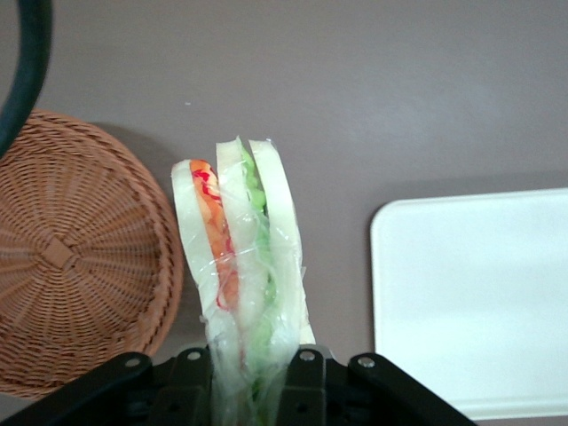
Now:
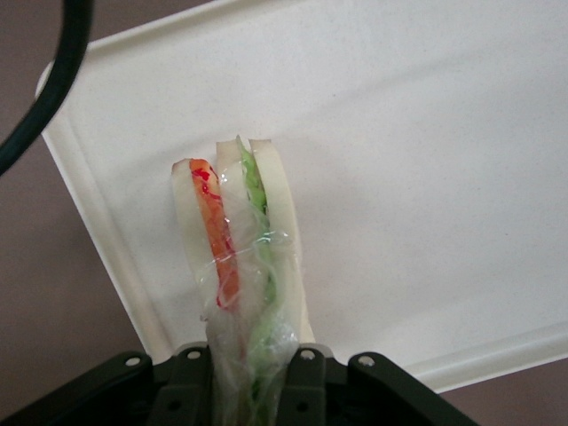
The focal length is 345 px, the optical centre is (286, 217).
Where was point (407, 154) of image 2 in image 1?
[538, 278]
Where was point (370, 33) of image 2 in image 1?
[534, 217]
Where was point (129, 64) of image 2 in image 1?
[417, 205]
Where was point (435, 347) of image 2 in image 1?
[528, 388]
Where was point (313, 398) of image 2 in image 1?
on the gripper
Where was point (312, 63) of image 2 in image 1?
[503, 224]
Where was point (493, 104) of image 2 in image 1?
out of view
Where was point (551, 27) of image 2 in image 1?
out of view
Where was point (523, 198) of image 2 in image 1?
out of view
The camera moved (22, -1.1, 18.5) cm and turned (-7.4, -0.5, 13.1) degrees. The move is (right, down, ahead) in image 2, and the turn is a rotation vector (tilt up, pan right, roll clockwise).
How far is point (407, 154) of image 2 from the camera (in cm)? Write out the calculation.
In image 1: (538, 278)
Lens distortion: small
Without the rotation = (538, 278) rotated by (7.4, 0.5, -13.1) degrees = (544, 175)
Parallax in x = 544 - 407 = 137 px
Pixels from centre = 544 - 286 = 258 px
Depth = (focal length × move right - pixels from centre × move ahead) / parallax = (345 × 22 - 258 × 18.5) / 137 = (7590 - 4773) / 137 = 2817 / 137 = 20.6 cm
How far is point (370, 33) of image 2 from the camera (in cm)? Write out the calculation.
In image 1: (534, 217)
Lens distortion: small
Without the rotation = (534, 217) rotated by (7.4, 0.5, -13.1) degrees = (532, 114)
Parallax in x = 532 - 370 = 162 px
Pixels from centre = 532 - 286 = 246 px
Depth = (focal length × move right - pixels from centre × move ahead) / parallax = (345 × 22 - 246 × 18.5) / 162 = (7590 - 4551) / 162 = 3039 / 162 = 18.8 cm
